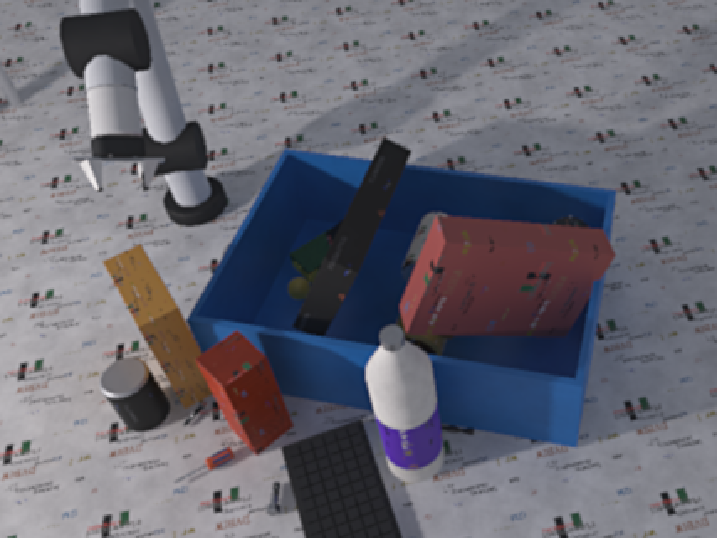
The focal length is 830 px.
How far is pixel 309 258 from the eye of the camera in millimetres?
1536

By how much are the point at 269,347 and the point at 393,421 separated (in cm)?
26.0

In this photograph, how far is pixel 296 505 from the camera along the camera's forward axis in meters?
1.244

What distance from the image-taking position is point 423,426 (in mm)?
1142

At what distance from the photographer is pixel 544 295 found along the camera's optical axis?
1238 millimetres

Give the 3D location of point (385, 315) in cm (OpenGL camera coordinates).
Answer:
(4.9, -8.1, -146.6)

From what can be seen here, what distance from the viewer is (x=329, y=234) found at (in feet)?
5.115

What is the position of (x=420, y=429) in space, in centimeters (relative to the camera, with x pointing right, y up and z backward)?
(8.6, -22.1, -114.3)

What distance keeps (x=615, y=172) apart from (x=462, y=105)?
1.283 feet

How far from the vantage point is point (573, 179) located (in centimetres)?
162.7

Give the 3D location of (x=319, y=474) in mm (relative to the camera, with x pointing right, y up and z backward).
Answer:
(-56, -309, -1269)

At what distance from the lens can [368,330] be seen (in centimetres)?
145.0

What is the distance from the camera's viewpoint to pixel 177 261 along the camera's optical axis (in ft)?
5.360

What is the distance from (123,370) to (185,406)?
0.396ft

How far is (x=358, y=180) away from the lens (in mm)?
1527
